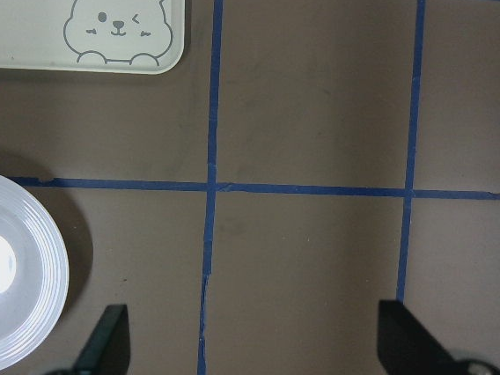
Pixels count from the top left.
The side of the gripper that the white round plate at (2, 258) is on is the left.
Along the camera's viewing axis, the white round plate at (2, 258) is 44.6 cm out.
